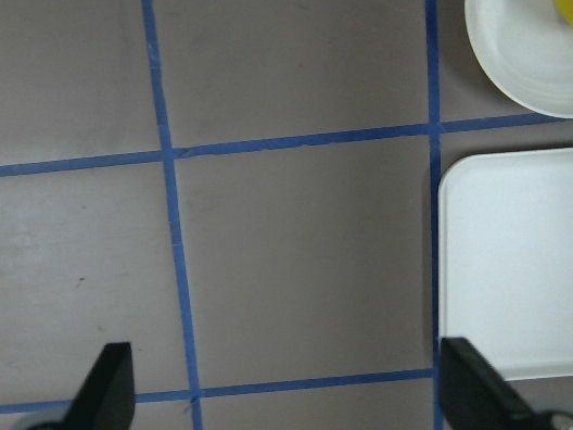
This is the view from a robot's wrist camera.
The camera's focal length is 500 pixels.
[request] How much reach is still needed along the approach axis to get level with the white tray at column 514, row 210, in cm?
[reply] 30.4cm.
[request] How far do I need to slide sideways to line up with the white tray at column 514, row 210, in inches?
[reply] 9.2in to the right.
